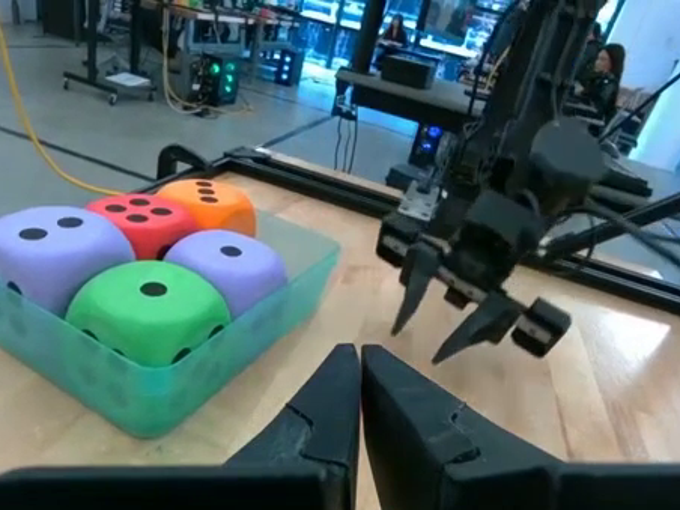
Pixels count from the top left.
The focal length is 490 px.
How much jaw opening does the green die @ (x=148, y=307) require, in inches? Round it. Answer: 3in, roughly.
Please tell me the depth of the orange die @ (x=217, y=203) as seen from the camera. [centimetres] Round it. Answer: The orange die @ (x=217, y=203) sits about 44cm away.
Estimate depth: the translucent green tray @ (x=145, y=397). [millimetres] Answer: 288mm or so.
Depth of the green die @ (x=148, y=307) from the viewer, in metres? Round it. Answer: It's about 0.29m away.
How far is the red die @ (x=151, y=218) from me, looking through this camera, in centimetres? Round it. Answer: It's 39cm away.
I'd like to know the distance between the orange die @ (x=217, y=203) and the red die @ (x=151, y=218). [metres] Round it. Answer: About 0.07m.
